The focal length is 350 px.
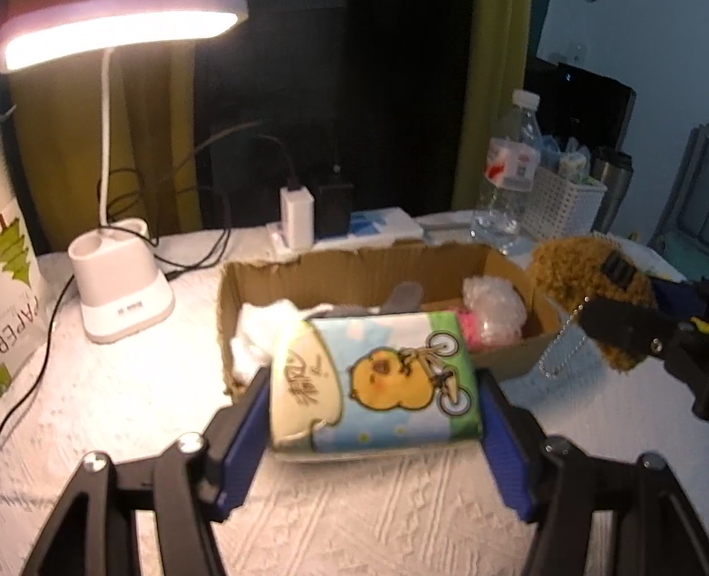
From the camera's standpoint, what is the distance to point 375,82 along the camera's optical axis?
31.56 inches

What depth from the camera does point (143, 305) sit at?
1.010ft

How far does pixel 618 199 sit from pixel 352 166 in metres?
0.666

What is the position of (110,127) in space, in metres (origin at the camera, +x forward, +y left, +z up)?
(0.348, 0.326, 0.210)

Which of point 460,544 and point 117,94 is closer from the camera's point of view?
point 460,544

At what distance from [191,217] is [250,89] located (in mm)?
320

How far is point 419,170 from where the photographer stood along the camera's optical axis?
1055 mm

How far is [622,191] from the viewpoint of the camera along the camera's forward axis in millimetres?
467

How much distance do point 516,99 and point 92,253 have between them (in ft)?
1.618

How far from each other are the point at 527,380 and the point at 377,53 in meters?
0.838

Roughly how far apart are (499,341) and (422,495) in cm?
13.3

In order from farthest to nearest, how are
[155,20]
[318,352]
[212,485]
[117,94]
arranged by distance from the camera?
1. [117,94]
2. [155,20]
3. [318,352]
4. [212,485]

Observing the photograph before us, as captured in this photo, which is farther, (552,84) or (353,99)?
(552,84)

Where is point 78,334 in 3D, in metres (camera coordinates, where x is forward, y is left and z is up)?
(0.273, 0.280, -0.047)

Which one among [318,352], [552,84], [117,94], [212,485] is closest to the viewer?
[212,485]

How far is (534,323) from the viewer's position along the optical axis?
28.8 cm

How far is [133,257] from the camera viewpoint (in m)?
0.300

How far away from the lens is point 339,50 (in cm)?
70.2

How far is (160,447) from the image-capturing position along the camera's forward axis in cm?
21.0

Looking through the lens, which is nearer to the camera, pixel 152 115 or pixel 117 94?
pixel 117 94

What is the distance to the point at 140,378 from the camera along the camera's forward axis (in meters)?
0.253

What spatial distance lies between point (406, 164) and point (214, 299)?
82.6 centimetres

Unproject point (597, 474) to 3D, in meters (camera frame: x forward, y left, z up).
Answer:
(0.063, -0.060, -0.047)
